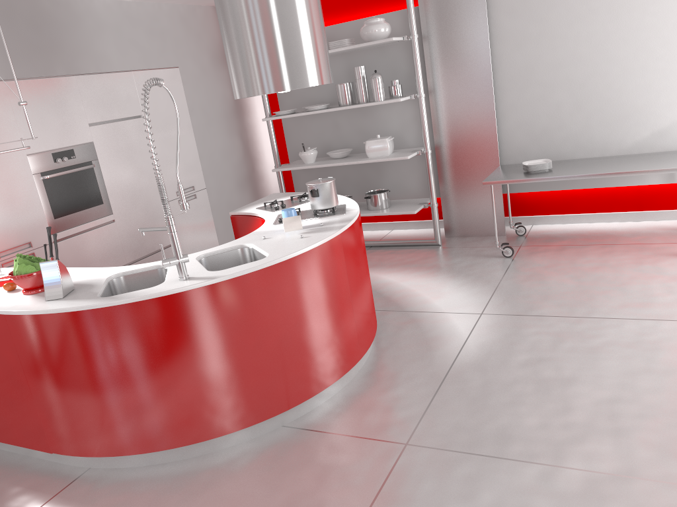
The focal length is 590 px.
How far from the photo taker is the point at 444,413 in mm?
2915

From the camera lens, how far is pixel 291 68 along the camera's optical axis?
344cm

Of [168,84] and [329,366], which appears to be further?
[168,84]

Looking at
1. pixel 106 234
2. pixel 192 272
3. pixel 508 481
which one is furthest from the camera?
pixel 106 234

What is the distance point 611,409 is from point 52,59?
4.35 m

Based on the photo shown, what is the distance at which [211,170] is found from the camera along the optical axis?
19.4 feet

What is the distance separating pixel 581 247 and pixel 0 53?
15.2 ft

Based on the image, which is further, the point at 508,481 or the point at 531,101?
the point at 531,101

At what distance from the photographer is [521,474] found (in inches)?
94.7

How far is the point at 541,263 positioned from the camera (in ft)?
15.6

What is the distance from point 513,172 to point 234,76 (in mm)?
2597

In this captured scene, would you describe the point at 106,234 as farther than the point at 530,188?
No

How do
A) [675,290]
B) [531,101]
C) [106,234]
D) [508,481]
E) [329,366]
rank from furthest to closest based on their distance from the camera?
[531,101] > [106,234] > [675,290] > [329,366] > [508,481]

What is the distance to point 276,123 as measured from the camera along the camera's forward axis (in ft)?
22.2

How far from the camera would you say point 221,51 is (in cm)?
610

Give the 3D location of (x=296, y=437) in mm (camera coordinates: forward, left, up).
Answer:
(2924, 209, -918)

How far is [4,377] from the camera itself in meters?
2.94

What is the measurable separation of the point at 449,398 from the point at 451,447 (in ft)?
1.38

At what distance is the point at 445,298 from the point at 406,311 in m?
0.34

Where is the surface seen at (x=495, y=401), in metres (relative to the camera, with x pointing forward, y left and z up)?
(2.94, -0.79, -0.75)

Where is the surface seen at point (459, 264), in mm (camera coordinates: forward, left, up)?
(5040, -1043, -94)

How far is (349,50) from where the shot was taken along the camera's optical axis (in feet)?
17.7

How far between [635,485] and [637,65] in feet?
12.2
